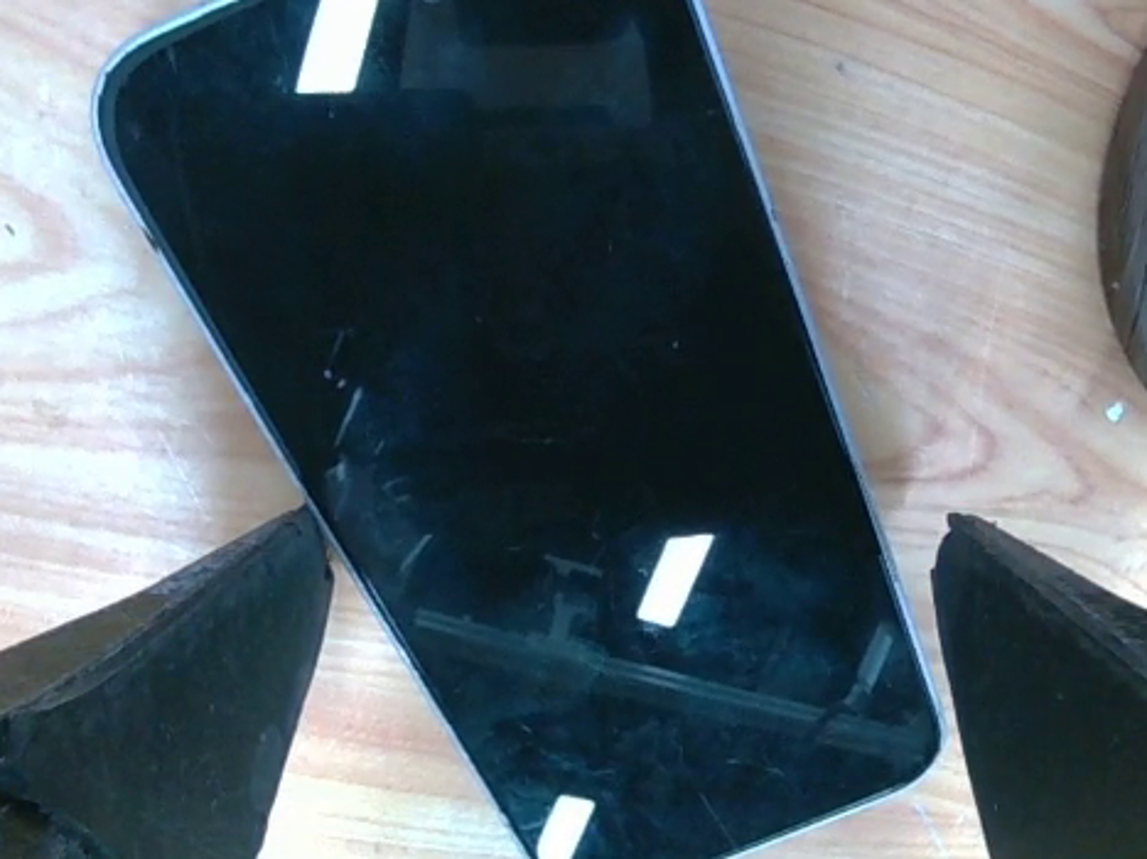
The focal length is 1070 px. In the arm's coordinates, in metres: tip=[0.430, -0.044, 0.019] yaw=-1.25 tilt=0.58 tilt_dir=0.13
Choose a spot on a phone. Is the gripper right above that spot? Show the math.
Phone: pixel (426, 146)
Going straight down, the gripper lands at: (624, 523)
Gap right in the picture ~ -0.025 m
Gap up in the picture ~ 0.054 m
Picture right, in the arm's axes = (cos(yaw), sin(yaw)) = (cos(-1.25), sin(-1.25)) = (0.315, -0.949)
Picture up, in the arm's axes = (-sin(yaw), cos(yaw)) = (0.949, 0.315)
Move = gap right * picture right + gap up * picture up = -0.025 * (0.315, -0.949) + 0.054 * (0.949, 0.315) = (0.043, 0.041) m
Target = tip + move = (0.430, -0.044) + (0.043, 0.041) = (0.473, -0.003) m
Distance to move = sqrt(0.043**2 + 0.041**2) = 0.059 m
Lined up (within 0.02 m)? 0.059 >= 0.02, so no
